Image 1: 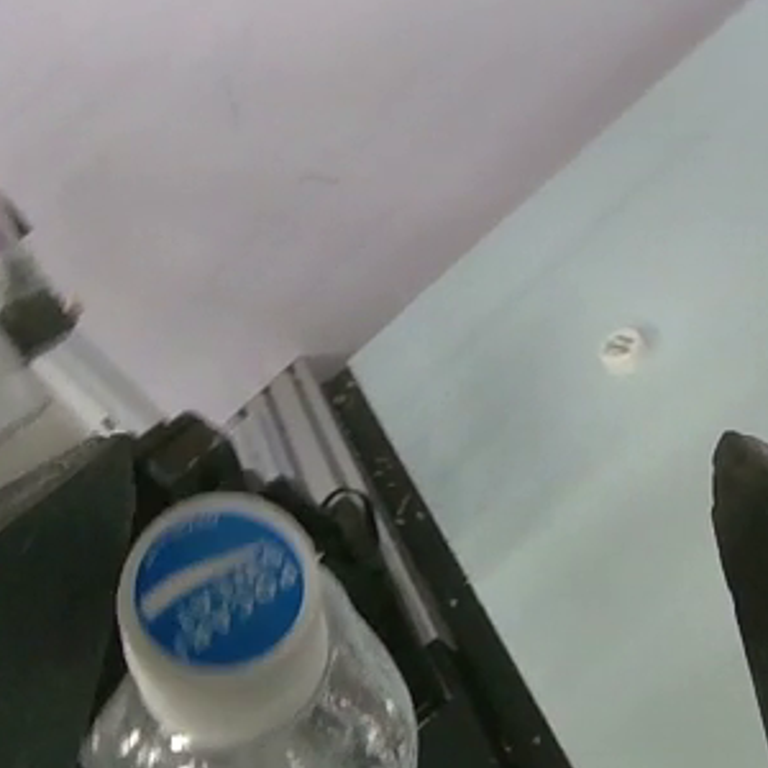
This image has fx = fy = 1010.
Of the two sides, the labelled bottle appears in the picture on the left.
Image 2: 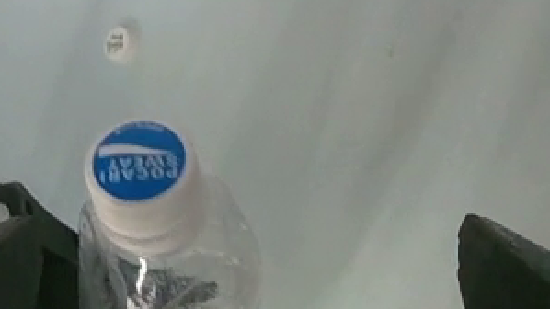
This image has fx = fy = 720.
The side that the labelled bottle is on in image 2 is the left.
